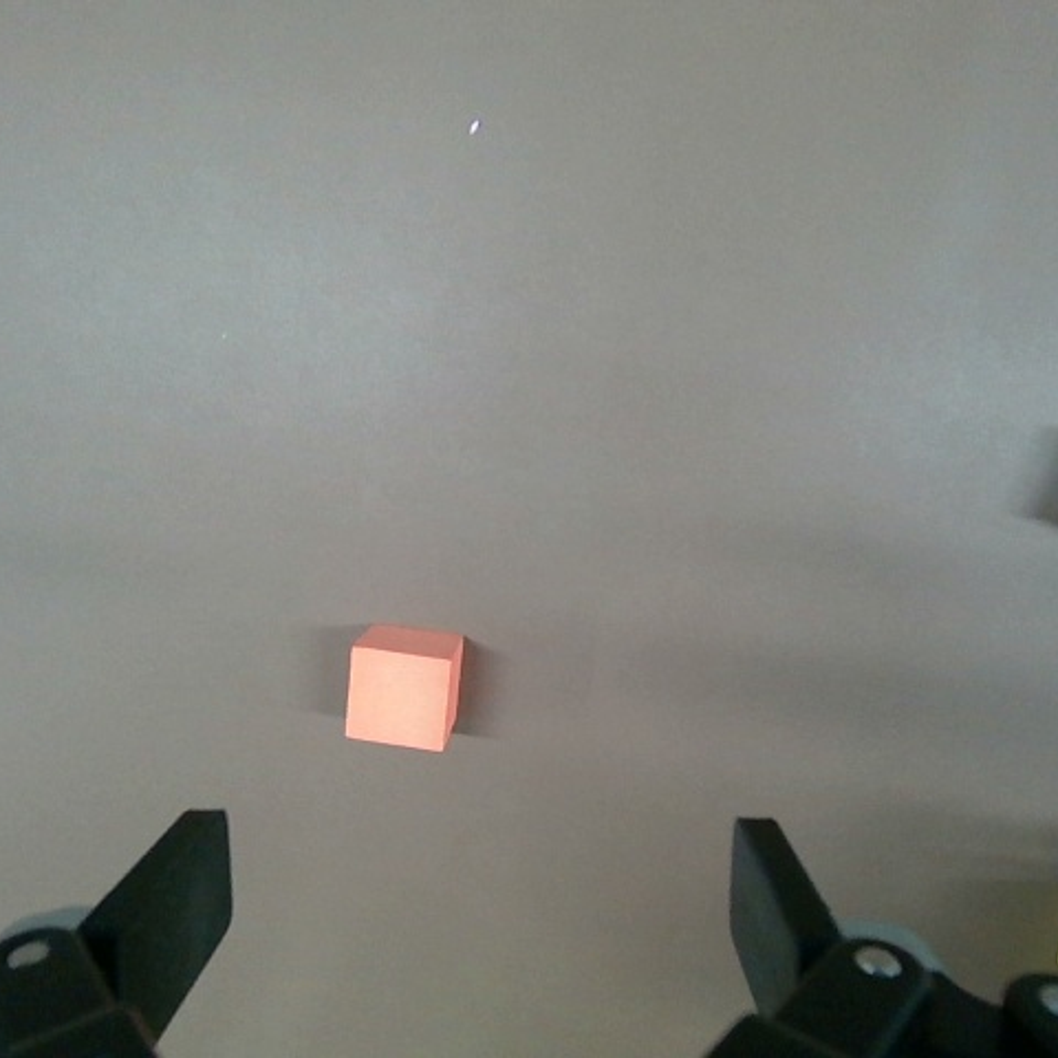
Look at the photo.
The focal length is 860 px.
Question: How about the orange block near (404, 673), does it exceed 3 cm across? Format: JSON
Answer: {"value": true}

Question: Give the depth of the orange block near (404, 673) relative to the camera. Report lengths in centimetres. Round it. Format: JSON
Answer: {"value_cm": 52}

